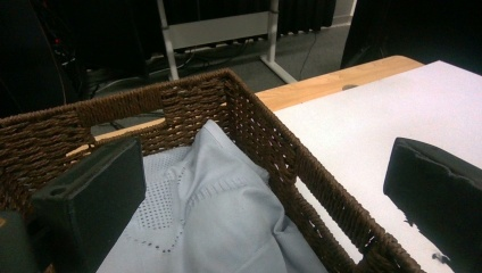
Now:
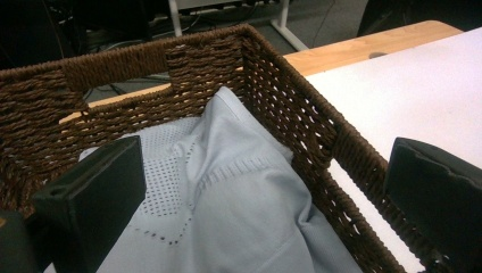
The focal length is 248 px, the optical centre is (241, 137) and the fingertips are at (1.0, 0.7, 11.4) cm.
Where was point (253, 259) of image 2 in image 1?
[233, 262]
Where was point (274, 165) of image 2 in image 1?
[251, 183]
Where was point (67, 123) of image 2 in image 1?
[76, 154]
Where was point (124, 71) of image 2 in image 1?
[126, 109]
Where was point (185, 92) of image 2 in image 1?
[178, 125]
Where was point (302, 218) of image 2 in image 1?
[277, 228]
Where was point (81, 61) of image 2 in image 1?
[91, 103]
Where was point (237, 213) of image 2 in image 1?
[219, 224]
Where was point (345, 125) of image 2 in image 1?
[300, 147]
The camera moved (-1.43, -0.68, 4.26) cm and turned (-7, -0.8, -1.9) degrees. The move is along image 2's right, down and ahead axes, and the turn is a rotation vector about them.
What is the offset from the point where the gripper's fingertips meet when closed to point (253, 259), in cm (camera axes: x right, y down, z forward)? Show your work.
Same point in image 1: (233, 262)
Lens distortion: small
With the camera's turn undone = (233, 262) rotated by (7, 0.8, 1.9) degrees = (233, 226)
Parallax in y = 226 - 259 = -33 px
Pixels from centre = 226 - 137 = 89 px
Depth = (focal length * move down - pixels from centre * move ahead) / parallax = (248 * (-0.68) - 89 * 4.26) / (-33) = (-168.64 - 379.14) / (-33) = -547.78 / (-33) = 16.6 cm
Right of the camera = (x - centre x) * depth / focal length = (253 - 241) * 16.6 / 248 = 0.8 cm
Down from the camera = (y - centre y) * depth / focal length = (259 - 137) * 16.6 / 248 = 8.2 cm
From the fingertips = (right, down, depth) - fingertips = (0.8, 8.2, 16.6) - (1.0, 0.7, 11.4) = (-0.2, 7.5, 5.2) cm
Between the fingers? no
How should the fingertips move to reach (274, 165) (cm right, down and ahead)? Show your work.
Same point in image 1: (251, 183)
Lens distortion: small
With the camera's turn undone = (251, 183) rotated by (7, 0.8, 1.9) degrees = (253, 153)
Parallax in x = 253 - 274 = -21 px
Pixels from centre = 253 - 241 = 12 px
Depth = (focal length * move right - pixels from centre * move ahead) / parallax = (248 * (-1.43) - 12 * 4.26) / (-21) = (-354.64 - 51.12) / (-21) = -405.76 / (-21) = 19.3 cm
Right of the camera = (x - centre x) * depth / focal length = (274 - 241) * 19.3 / 248 = 2.6 cm
Down from the camera = (y - centre y) * depth / focal length = (165 - 137) * 19.3 / 248 = 2.2 cm
From the fingertips = (right, down, depth) - fingertips = (2.6, 2.2, 19.3) - (1.0, 0.7, 11.4) = (1.6, 1.5, 7.9) cm
Between the fingers? no
